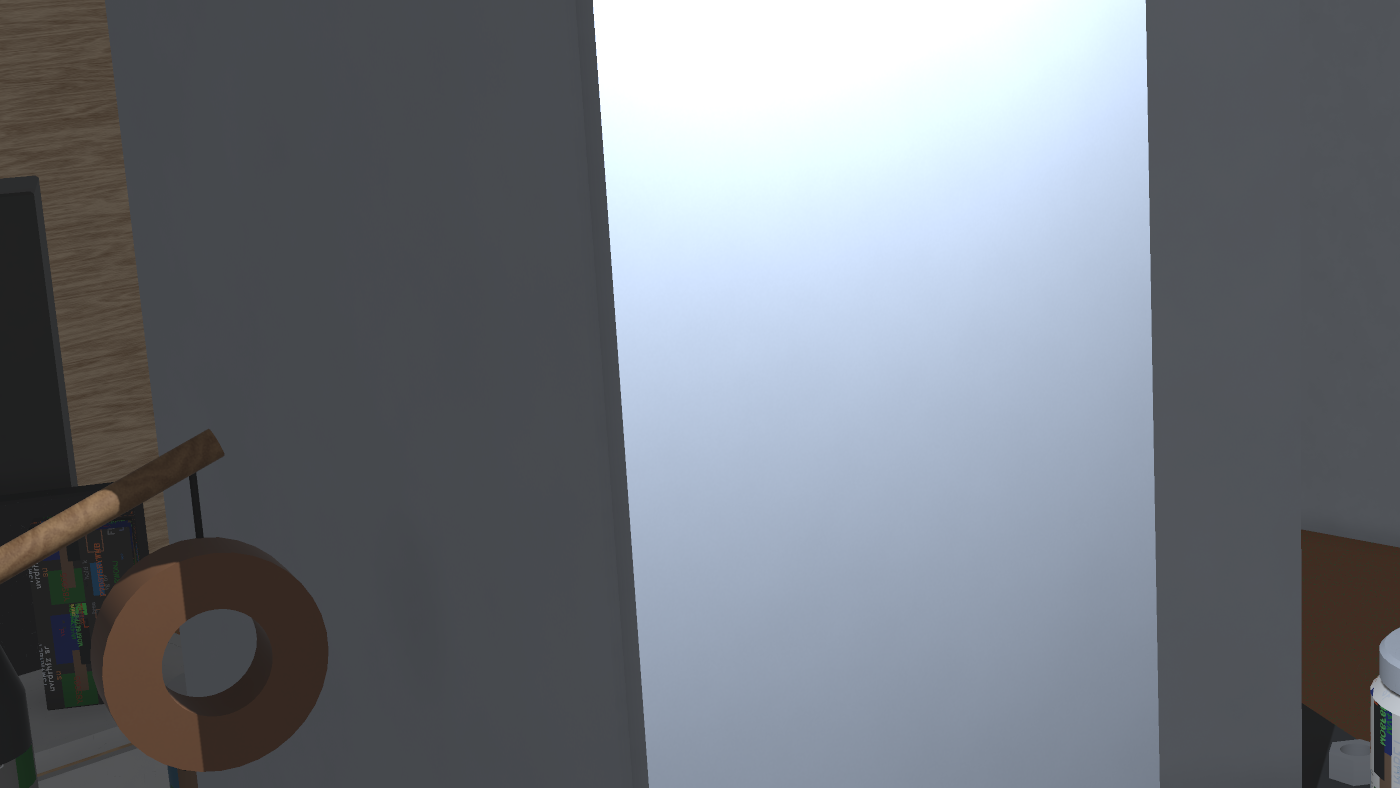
The nut at pixel (1350, 762) closer than 2000 millimetres to the lens? Reply YES or NO.
YES
Judging by depth only, is the surface at (314, 622) nearer to the viewer than the surface at (1223, 628)? Reply YES or NO.
YES
Say the depth of the surface at (1271, 782).
1090 millimetres
The surface at (1307, 696) or the surface at (1176, 705): which one is farther away from the camera?
the surface at (1307, 696)
Work out how far the surface at (46, 756) is from the camera's viewpoint.
1856 millimetres
How much distance separates the camera from the surface at (1212, 647)?
1067 millimetres
